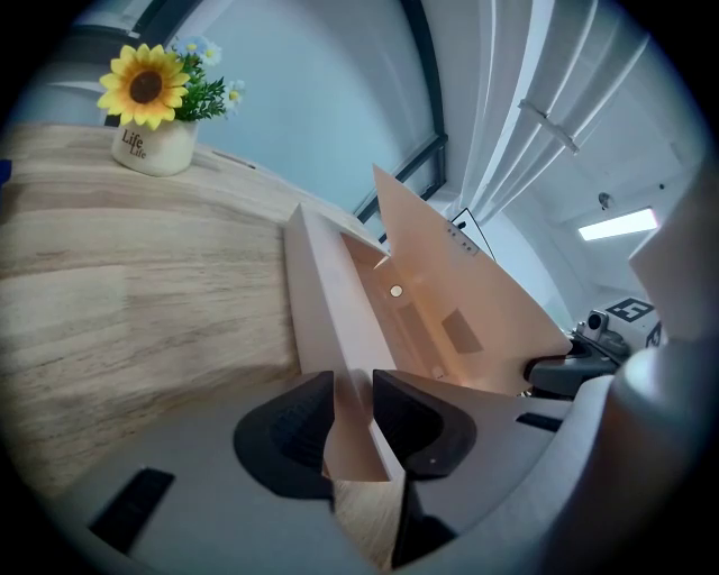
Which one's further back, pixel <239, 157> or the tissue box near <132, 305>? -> not in frame
